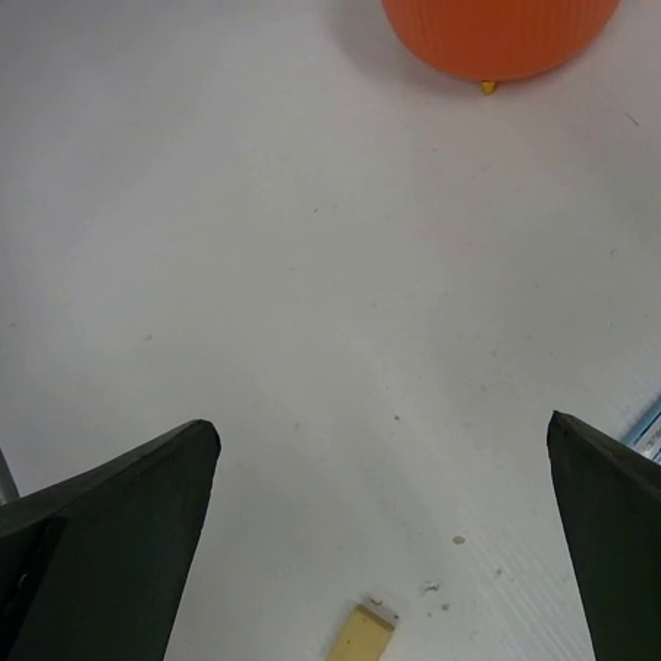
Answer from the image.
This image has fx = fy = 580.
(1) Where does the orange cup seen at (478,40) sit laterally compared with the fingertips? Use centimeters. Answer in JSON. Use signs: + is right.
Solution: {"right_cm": 4.7}
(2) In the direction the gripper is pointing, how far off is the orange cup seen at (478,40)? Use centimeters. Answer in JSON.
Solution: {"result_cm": 23.7}
